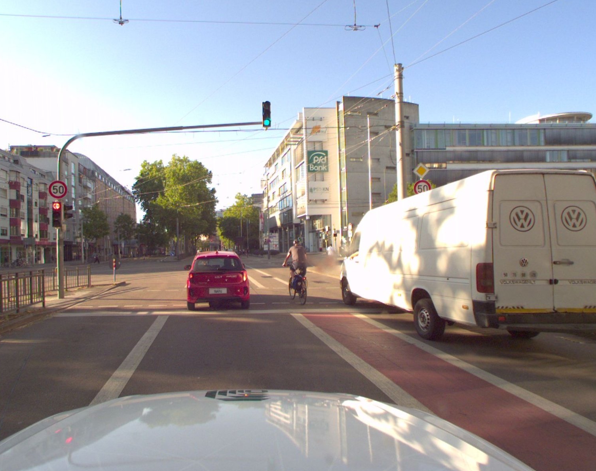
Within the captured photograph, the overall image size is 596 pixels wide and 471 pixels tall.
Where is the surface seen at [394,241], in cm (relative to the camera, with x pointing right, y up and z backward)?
(183, -12, -812)

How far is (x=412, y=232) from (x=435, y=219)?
720 millimetres

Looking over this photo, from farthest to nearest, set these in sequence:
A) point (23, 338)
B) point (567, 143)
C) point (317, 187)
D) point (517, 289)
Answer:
point (567, 143)
point (317, 187)
point (23, 338)
point (517, 289)

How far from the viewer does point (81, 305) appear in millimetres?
10010

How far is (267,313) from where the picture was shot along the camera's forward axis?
901 cm

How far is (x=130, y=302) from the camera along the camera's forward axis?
10.8 metres

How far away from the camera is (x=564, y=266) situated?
5.72 meters

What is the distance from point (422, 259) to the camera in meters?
7.00

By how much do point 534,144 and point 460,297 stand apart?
78297 mm

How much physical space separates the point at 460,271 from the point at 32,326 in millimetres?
7853

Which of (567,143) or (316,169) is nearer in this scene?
(316,169)

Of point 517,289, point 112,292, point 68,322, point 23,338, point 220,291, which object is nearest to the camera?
point 517,289

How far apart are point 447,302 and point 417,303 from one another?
1100mm

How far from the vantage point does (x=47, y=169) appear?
69.6m

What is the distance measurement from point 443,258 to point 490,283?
3.36 ft

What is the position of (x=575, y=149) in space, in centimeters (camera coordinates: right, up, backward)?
(4596, 1423, -7508)

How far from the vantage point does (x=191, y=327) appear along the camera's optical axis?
28.6 ft

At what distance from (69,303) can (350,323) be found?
26.1 ft

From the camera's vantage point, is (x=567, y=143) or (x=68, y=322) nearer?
(x=68, y=322)

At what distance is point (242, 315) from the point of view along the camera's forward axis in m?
8.65

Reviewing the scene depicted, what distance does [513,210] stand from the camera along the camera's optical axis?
5661mm

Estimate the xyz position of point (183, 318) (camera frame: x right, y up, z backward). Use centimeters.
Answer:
(-261, -184, -833)

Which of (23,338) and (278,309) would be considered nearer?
(23,338)
